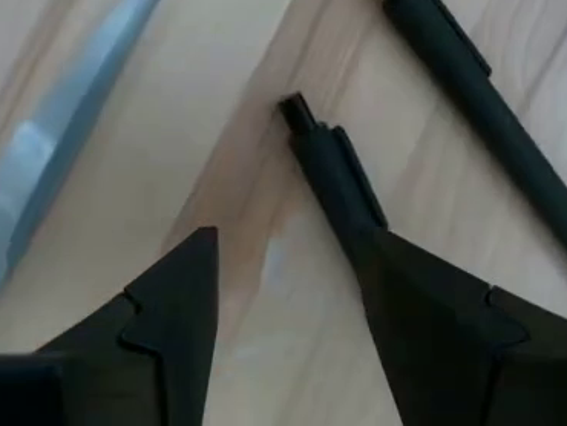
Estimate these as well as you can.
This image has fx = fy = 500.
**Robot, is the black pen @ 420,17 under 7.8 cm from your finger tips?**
yep

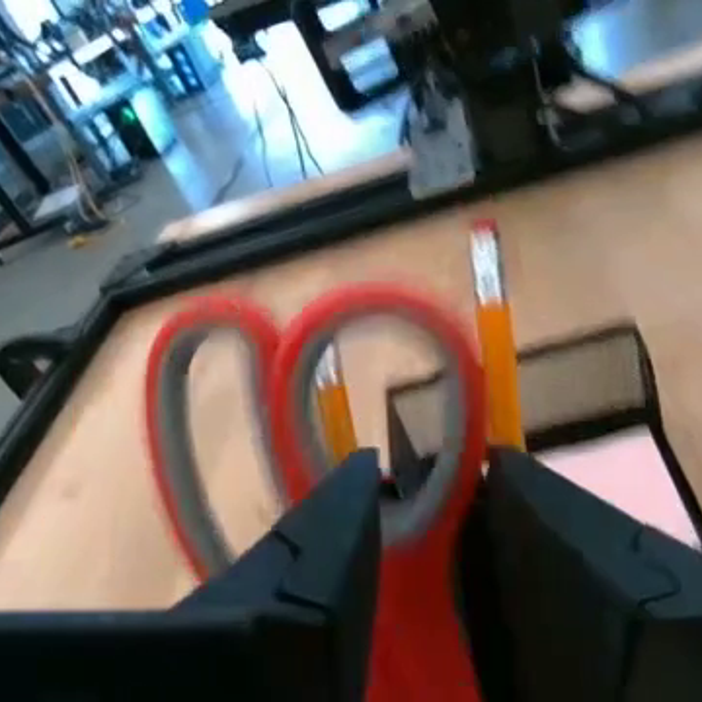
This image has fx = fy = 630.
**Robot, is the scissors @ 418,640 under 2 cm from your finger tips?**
nope

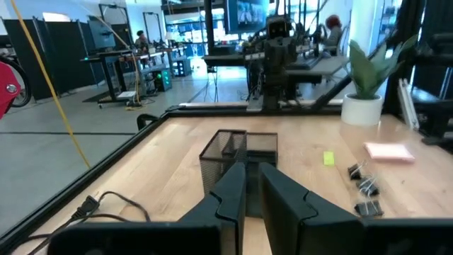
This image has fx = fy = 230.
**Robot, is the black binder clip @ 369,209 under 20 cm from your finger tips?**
nope

